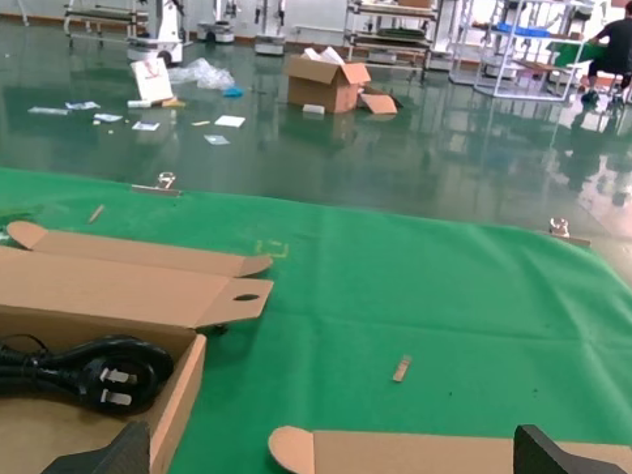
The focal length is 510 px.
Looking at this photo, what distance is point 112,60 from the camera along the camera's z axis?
505.2 cm

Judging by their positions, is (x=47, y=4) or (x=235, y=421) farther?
(x=47, y=4)

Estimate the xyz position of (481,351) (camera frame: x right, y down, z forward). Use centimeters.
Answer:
(15.4, 10.7, 48.7)

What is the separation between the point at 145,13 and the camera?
5665 mm

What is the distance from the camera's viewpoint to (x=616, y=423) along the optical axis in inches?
16.42

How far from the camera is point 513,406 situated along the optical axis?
0.425 m

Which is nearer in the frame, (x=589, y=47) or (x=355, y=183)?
(x=355, y=183)

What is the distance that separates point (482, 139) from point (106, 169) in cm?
279.9

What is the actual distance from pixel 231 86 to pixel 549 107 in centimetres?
311.0

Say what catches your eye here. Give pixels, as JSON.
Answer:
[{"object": "cable", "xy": [50, 368]}]

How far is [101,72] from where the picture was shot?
182.84 inches

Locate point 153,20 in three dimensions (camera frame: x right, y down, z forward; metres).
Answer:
(-1.703, -2.269, 5.204)

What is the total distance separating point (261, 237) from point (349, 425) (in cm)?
30.9

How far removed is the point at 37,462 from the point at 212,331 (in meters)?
0.178

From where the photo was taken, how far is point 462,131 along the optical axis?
13.783 feet

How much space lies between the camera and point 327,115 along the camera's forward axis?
4190 mm

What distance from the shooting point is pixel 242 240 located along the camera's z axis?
633 millimetres

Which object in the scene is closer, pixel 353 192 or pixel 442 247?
pixel 442 247
